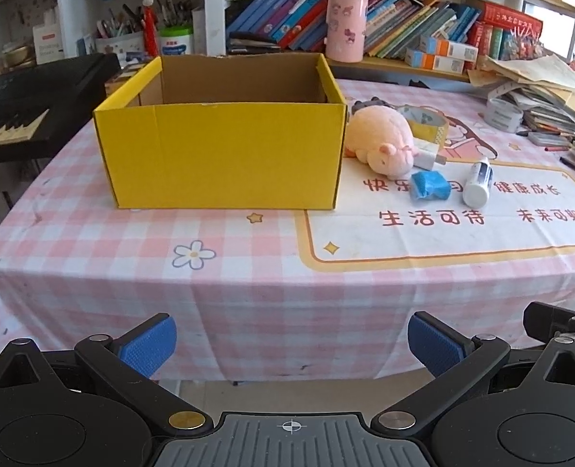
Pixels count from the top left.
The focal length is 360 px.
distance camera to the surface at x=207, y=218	14 inches
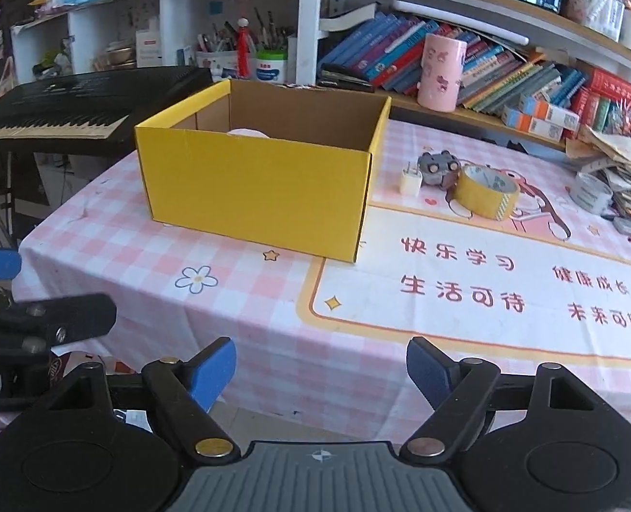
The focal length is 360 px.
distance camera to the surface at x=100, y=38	36 inches
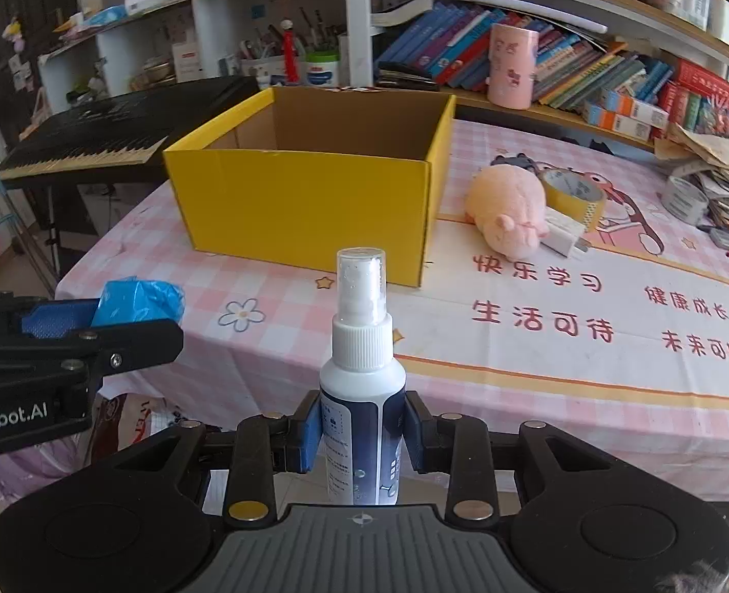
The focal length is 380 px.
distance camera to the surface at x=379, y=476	5 inches
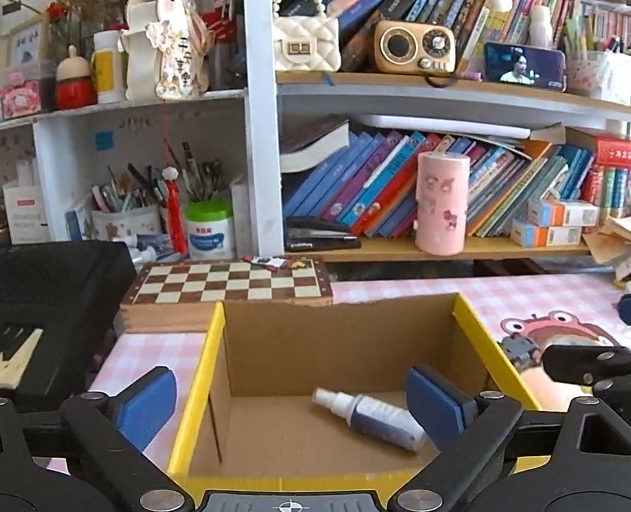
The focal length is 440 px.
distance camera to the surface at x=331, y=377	17 inches
